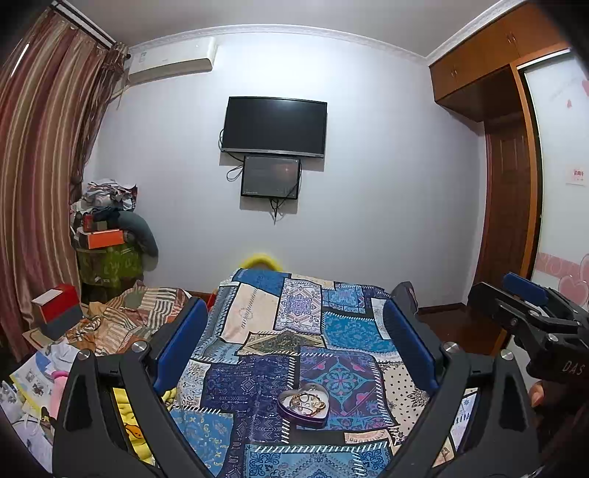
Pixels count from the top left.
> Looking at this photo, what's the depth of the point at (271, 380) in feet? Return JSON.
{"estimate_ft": 1.4}
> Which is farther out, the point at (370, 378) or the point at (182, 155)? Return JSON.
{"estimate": "point at (182, 155)"}
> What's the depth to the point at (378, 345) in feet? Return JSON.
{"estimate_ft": 2.2}
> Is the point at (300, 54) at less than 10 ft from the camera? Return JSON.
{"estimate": true}
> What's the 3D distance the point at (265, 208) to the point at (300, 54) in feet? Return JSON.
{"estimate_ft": 4.4}
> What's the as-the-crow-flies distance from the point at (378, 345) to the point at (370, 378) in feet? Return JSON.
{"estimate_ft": 0.9}
